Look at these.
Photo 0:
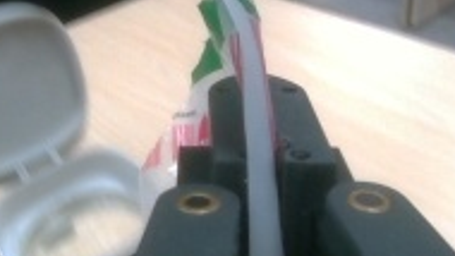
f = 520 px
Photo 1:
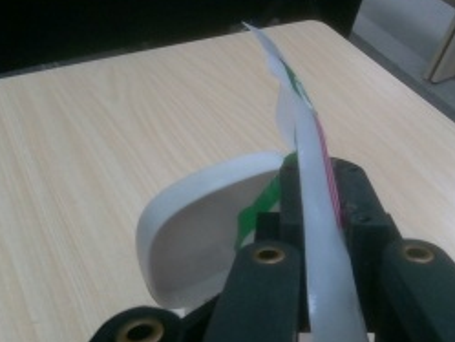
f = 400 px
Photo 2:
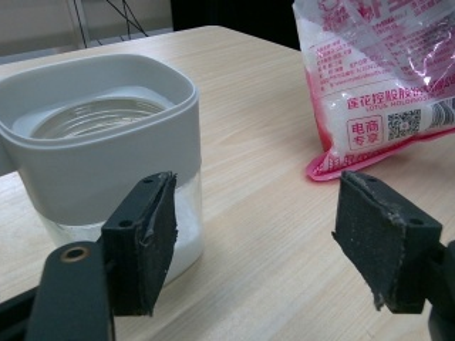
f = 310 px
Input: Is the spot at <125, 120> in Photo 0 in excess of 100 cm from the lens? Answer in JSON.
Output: {"answer": false}
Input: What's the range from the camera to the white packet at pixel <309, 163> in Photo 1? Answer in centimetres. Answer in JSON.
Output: {"answer_cm": 9}
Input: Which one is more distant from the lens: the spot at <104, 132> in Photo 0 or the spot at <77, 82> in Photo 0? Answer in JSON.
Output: {"answer": "spot at <104, 132> in Photo 0"}
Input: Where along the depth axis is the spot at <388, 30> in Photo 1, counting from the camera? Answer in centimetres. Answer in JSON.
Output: {"answer_cm": 199}
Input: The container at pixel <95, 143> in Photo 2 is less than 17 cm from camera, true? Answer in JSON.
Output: {"answer": true}
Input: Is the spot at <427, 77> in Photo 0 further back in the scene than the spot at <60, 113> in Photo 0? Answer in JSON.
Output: {"answer": true}
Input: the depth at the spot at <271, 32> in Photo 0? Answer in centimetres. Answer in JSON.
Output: {"answer_cm": 58}
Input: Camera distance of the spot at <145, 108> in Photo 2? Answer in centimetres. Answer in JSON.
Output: {"answer_cm": 16}
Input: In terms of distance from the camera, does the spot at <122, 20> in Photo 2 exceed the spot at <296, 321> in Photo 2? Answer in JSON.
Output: {"answer": true}
